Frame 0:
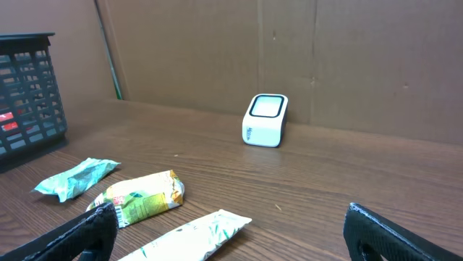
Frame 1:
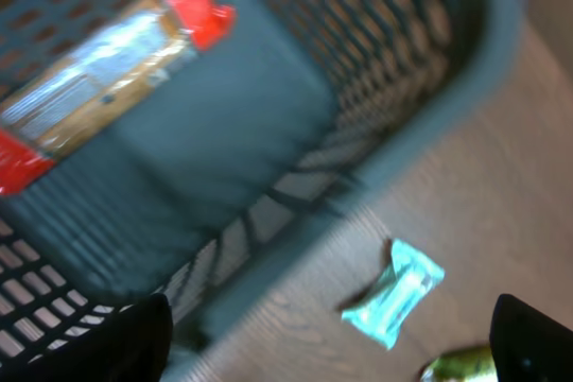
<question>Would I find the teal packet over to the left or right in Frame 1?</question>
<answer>right</answer>
